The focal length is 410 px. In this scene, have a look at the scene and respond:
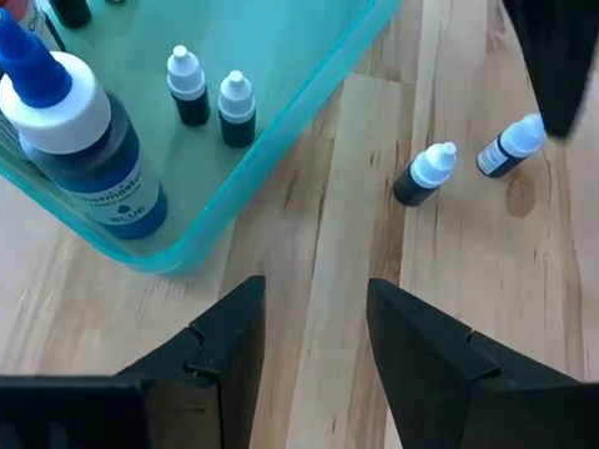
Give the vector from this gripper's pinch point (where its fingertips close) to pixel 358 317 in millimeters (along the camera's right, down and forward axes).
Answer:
(22, 26, 91)

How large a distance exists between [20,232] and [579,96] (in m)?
0.256

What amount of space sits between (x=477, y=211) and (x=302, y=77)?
0.418ft

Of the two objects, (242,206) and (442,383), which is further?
(242,206)

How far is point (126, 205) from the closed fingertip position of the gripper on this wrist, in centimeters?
9.9

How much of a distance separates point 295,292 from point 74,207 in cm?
11.7

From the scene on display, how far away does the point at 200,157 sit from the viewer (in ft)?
0.717

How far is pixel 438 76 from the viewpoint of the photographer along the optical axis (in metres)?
0.256

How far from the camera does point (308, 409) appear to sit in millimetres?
184

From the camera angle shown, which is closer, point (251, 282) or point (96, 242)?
point (251, 282)

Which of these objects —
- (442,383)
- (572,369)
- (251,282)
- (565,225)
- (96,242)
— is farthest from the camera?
(565,225)

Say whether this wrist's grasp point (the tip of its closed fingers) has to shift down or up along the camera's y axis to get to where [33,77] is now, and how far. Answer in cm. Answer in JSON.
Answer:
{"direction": "up", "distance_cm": 6.0}

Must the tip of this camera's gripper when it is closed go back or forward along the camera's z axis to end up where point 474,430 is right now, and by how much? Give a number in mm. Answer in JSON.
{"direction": "back", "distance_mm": 49}

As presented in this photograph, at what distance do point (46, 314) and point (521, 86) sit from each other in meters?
0.300

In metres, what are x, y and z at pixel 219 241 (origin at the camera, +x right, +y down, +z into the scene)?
(-0.041, 0.009, 0.204)

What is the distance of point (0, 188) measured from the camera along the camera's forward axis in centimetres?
19.9

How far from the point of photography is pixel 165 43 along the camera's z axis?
24.0cm

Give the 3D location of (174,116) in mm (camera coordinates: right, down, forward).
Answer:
(-70, -60, 225)

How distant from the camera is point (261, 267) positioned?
203 mm

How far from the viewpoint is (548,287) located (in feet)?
0.715

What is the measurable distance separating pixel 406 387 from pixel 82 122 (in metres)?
0.115

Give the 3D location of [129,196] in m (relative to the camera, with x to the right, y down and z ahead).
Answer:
(-0.069, -0.011, 0.160)

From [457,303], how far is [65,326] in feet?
0.628

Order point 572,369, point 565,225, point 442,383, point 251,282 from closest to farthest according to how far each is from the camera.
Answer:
point 442,383 → point 251,282 → point 572,369 → point 565,225

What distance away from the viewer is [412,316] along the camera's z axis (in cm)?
8.2

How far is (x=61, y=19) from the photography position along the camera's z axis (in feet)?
0.764

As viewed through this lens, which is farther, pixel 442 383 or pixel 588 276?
pixel 588 276
